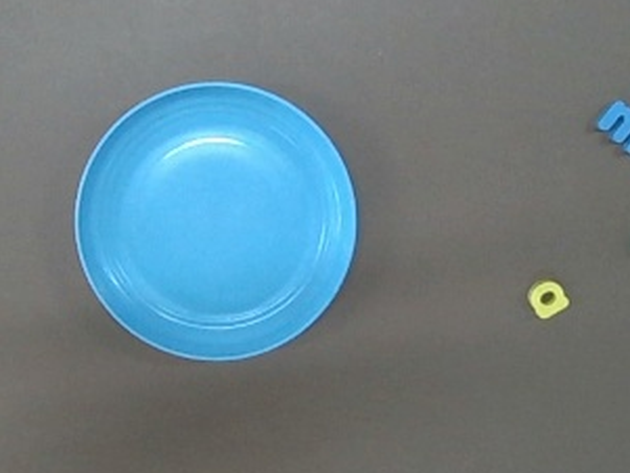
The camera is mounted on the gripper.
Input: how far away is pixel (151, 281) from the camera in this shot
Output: Approximately 58.5 cm.
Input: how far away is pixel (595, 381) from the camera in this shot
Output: Approximately 64.2 cm.
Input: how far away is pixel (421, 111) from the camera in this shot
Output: Approximately 59.5 cm.
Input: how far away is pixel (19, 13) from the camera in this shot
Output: Approximately 55.0 cm.
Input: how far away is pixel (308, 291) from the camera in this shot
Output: Approximately 59.1 cm.
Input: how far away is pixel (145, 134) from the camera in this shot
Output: Approximately 56.4 cm.
